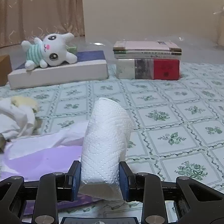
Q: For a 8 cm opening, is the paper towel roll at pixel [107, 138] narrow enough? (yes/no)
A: yes
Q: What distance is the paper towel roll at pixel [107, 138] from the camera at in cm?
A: roughly 15.0 cm
